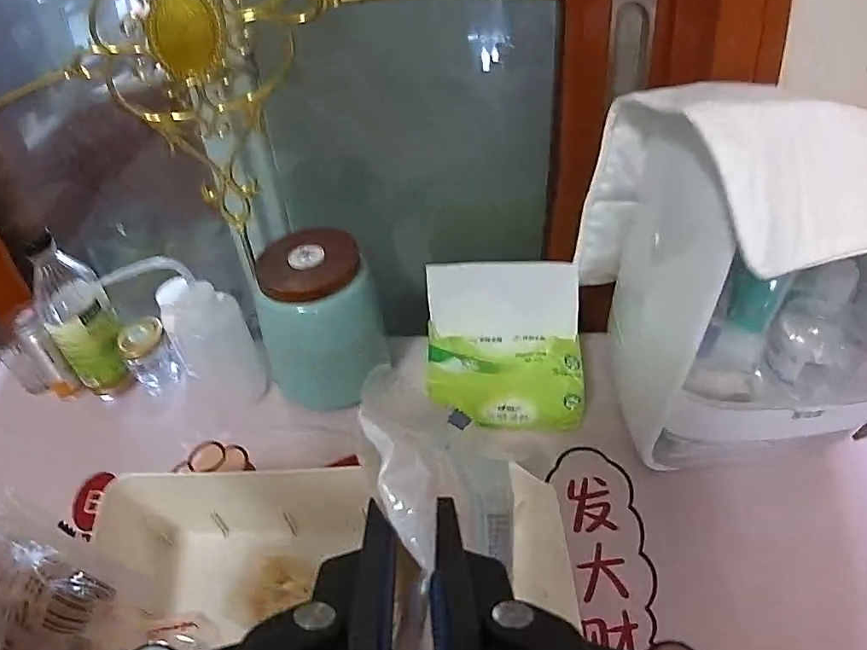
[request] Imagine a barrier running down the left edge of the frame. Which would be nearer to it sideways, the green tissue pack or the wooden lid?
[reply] The wooden lid
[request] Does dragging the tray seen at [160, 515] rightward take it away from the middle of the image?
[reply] No
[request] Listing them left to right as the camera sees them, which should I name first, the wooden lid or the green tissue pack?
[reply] The wooden lid
